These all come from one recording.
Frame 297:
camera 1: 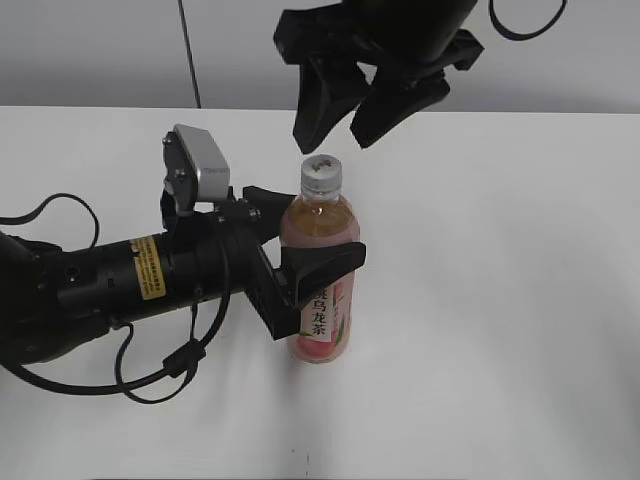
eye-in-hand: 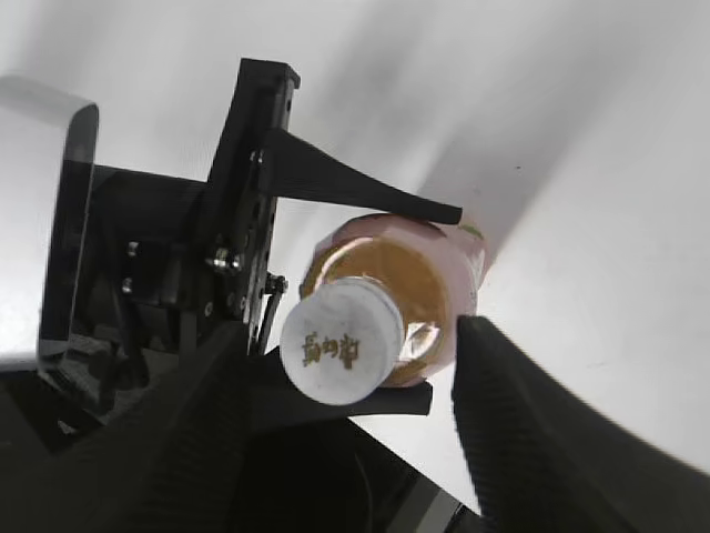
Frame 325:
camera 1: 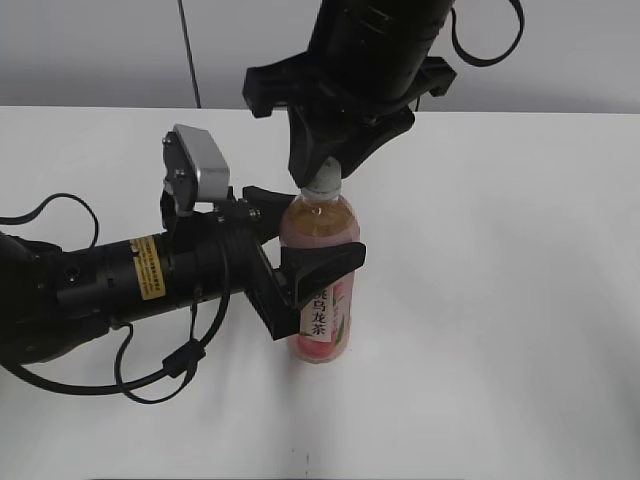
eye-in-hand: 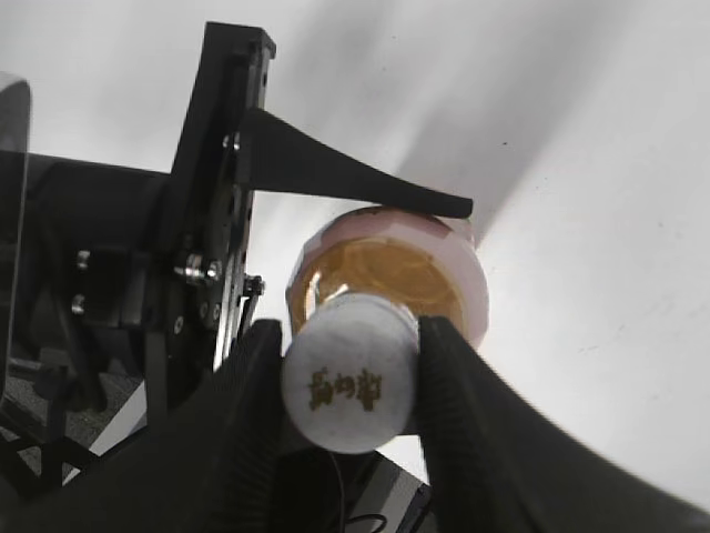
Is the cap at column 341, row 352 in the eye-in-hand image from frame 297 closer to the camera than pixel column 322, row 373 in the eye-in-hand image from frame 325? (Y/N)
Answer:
N
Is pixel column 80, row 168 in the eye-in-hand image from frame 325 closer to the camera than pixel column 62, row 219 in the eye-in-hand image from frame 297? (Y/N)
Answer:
N
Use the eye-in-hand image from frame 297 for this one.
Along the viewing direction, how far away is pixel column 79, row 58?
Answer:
418 mm
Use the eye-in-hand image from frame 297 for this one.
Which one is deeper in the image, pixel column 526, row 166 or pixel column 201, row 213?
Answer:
pixel column 526, row 166
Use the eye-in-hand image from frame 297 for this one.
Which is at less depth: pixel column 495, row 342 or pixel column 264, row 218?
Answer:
pixel column 495, row 342
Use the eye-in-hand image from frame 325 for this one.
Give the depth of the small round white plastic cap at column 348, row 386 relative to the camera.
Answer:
110 mm
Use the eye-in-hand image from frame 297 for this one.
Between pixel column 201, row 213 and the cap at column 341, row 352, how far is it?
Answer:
82 mm
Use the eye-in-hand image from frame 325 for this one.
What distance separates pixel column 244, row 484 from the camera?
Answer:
80 mm
